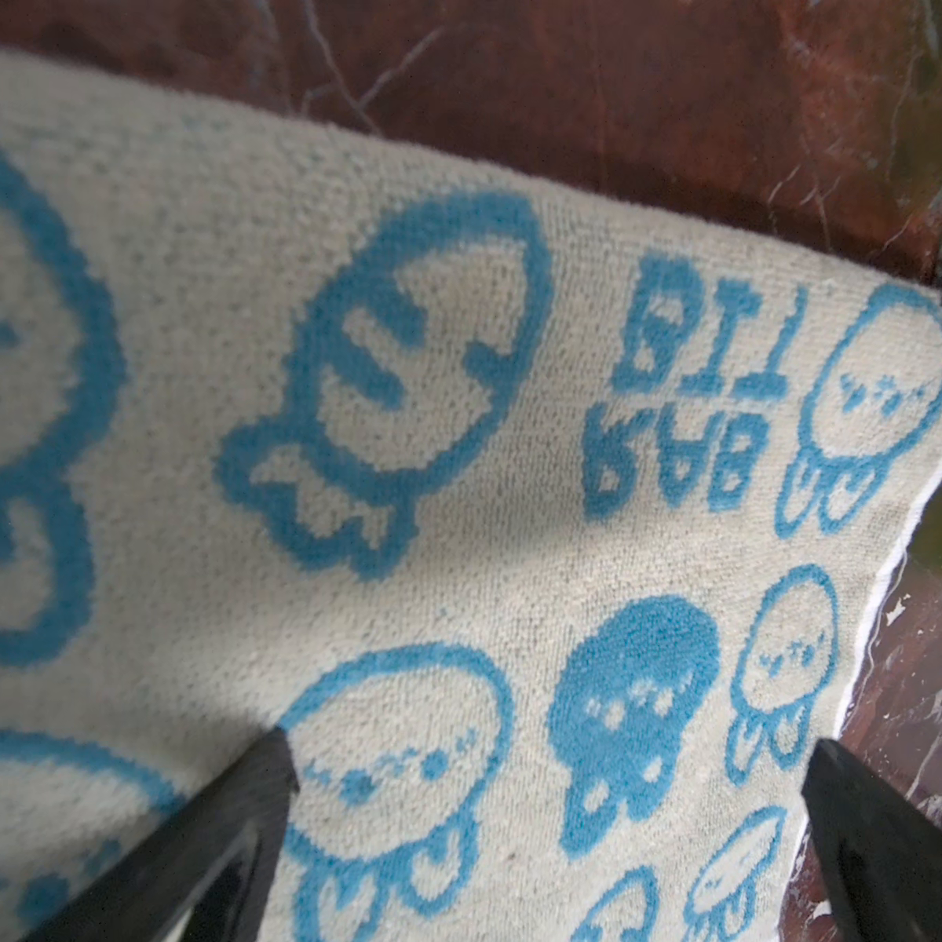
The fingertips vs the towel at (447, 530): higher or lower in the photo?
lower
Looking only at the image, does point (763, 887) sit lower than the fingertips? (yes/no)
yes
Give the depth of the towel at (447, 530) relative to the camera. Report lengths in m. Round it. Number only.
0.10
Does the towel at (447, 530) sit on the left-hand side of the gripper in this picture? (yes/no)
yes
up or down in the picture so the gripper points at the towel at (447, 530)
up
